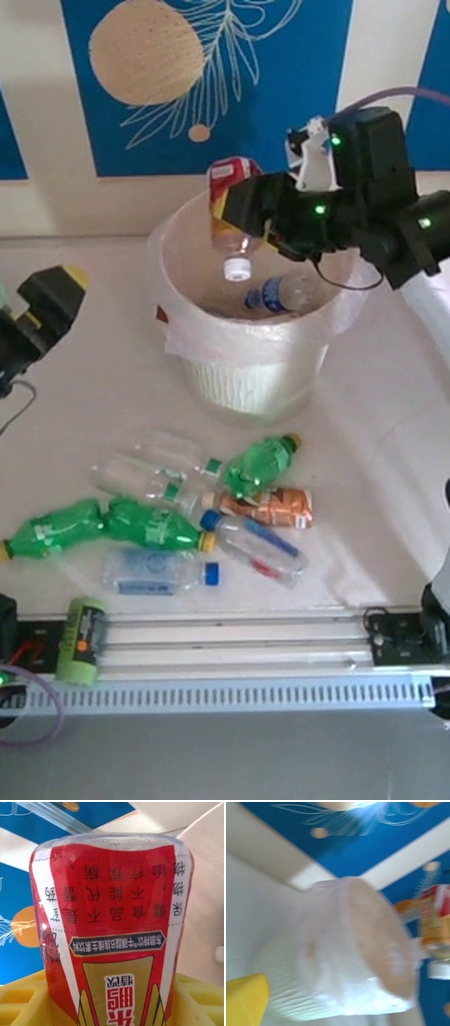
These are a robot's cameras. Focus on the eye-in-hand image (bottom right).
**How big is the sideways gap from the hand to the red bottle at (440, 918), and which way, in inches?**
4.4in to the right

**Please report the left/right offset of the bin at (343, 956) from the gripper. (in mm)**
21mm to the left

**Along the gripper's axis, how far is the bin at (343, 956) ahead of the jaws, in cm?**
12.6cm

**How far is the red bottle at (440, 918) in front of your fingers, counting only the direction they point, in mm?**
154mm

